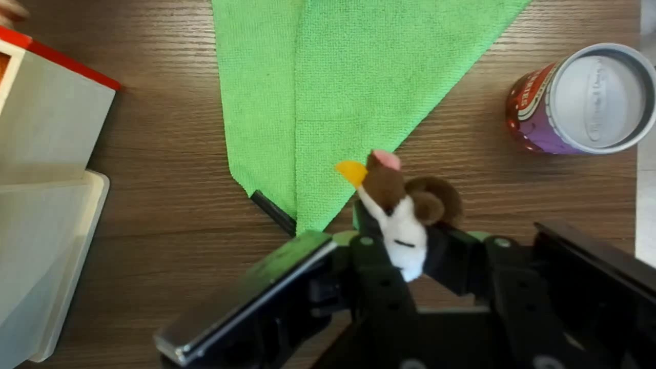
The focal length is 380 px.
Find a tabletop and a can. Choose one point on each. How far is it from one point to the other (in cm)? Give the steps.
Tabletop: pixel (169, 154), depth: about 28.6 cm
Can: pixel (583, 100), depth: about 24.0 cm
Offset across the image: about 28.5 cm
Depth offset = 28.6 - 24.0 = 4.6 cm
Distance = sqrt(offset across the image^2 + depth offset^2) = sqrt(28.5^2 + 4.6^2) = 28.9 cm
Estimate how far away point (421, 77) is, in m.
0.28
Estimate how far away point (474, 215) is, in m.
0.29
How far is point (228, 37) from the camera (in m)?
0.28
